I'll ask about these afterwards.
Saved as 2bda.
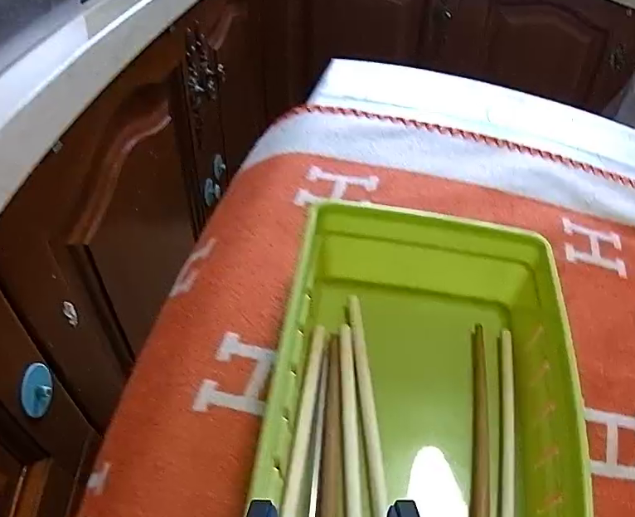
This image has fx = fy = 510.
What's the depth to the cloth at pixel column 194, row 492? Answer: Around 7.4 in.
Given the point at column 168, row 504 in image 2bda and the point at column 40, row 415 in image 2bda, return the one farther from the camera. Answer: The point at column 40, row 415 in image 2bda is deeper.
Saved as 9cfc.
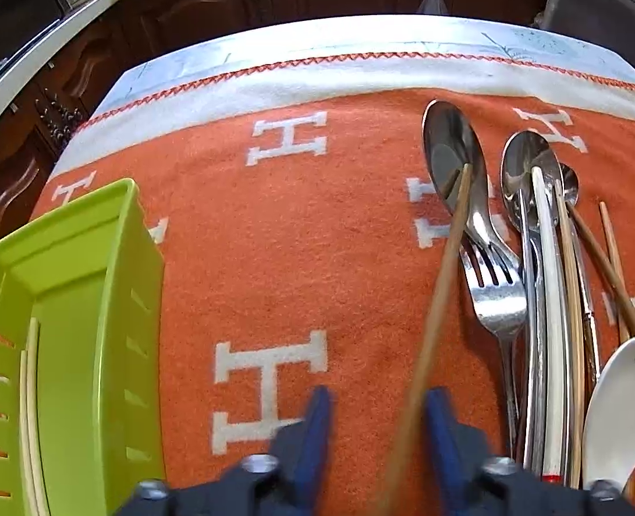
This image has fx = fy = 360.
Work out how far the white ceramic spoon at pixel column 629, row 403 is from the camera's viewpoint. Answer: The camera is 3.4 in from the white ceramic spoon at pixel column 629, row 403.
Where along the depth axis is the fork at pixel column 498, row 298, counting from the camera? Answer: It's about 4.7 in away.
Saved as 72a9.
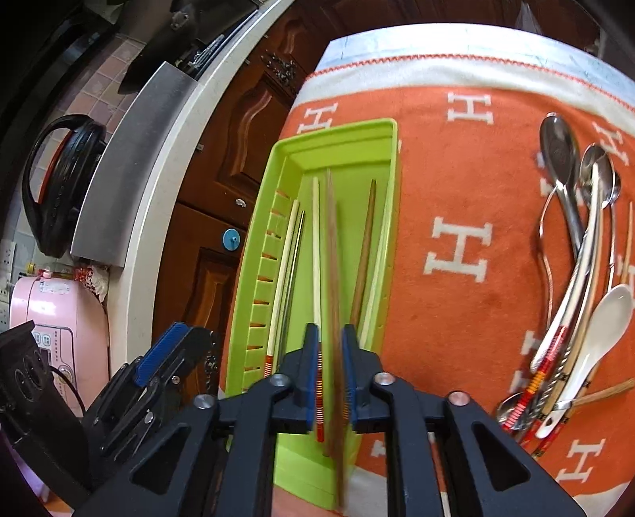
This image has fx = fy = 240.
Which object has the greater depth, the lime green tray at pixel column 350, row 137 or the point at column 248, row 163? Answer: I think the point at column 248, row 163.
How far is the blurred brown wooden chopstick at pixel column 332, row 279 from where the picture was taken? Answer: 7.9 in from the camera.
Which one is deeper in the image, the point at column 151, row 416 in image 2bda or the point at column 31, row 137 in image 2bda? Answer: My answer is the point at column 31, row 137 in image 2bda.
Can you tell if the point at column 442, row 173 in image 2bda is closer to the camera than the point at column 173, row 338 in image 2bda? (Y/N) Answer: N
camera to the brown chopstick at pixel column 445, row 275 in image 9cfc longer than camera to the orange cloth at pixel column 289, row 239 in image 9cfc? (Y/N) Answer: N
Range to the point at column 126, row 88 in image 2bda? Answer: Roughly 16.1 in.
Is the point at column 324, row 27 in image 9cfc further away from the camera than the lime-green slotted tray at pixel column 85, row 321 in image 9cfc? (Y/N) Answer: Y
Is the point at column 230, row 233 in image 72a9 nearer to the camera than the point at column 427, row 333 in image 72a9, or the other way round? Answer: The point at column 427, row 333 in image 72a9.
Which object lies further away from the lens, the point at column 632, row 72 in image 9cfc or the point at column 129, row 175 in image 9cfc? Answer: The point at column 632, row 72 in image 9cfc, I'd say.
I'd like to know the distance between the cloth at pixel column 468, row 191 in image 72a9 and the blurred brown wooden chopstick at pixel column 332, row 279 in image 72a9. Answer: Around 5.2 in.
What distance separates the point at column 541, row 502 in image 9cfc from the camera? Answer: Roughly 2.0 in from the viewpoint.
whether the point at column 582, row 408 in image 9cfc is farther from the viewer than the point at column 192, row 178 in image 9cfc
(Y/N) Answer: N
